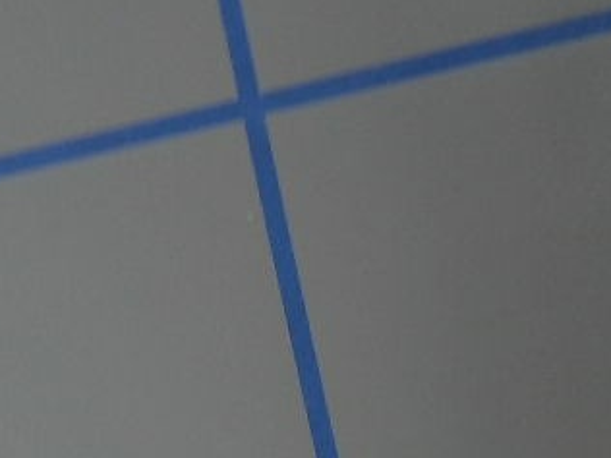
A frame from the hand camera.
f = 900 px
Prompt: At what distance from the camera does the point at (x=45, y=157) appear (cm)?
Response: The point at (x=45, y=157) sits about 41.9cm away.

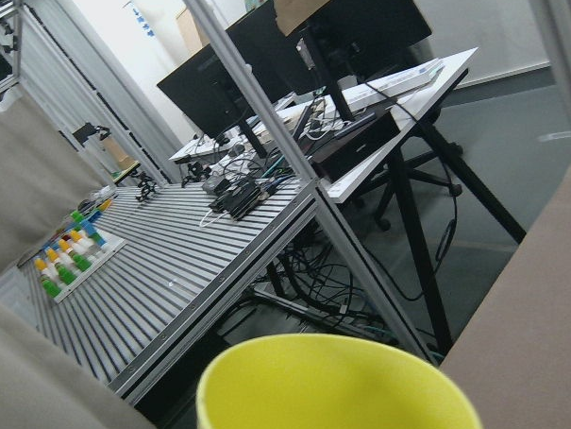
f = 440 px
Prompt: At what distance from the camera does the point at (x=355, y=176) appear (cm)?
Response: The point at (x=355, y=176) sits about 110.9cm away.

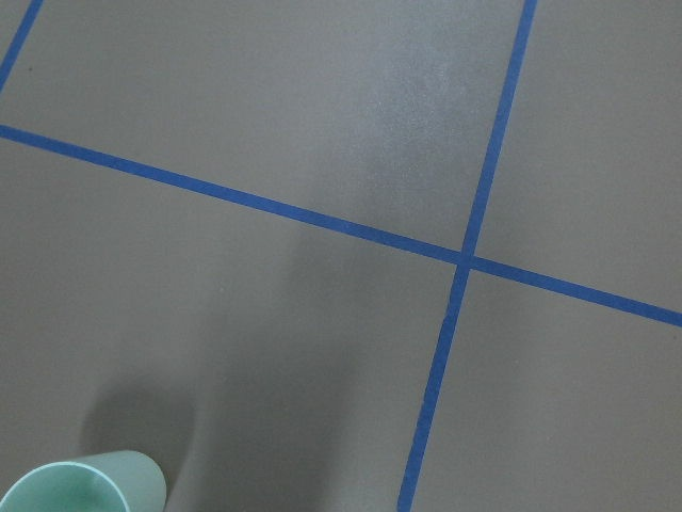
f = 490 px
Prompt: At what distance from the camera does the point at (x=421, y=374) appear (cm)?
Response: The point at (x=421, y=374) sits about 35.7cm away.

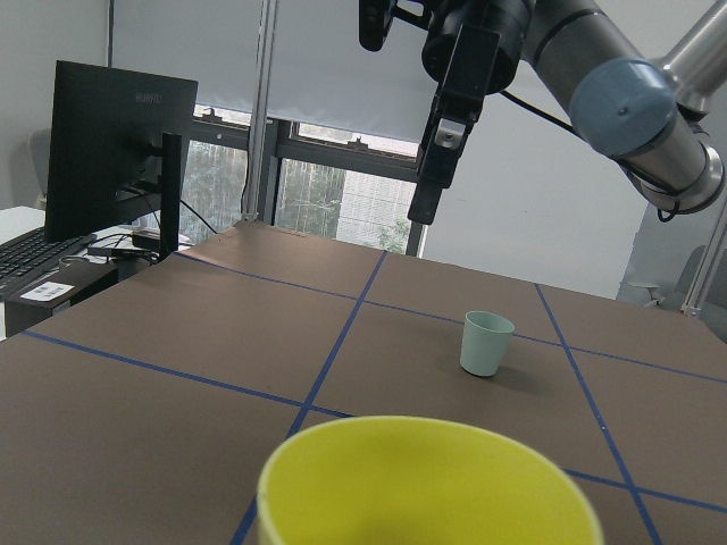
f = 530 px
Prompt: At what distance from the camera does the point at (x=361, y=257) appear (cm)?
Response: The point at (x=361, y=257) sits about 129.8cm away.

